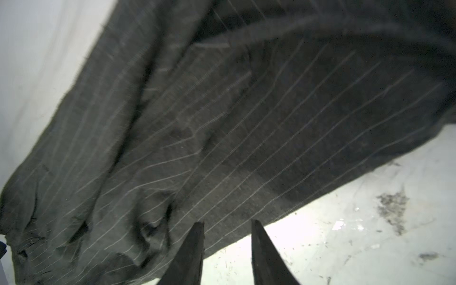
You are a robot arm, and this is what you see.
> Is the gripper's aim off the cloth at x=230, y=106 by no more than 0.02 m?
no
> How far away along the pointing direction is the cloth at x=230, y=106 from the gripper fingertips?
0.047 m
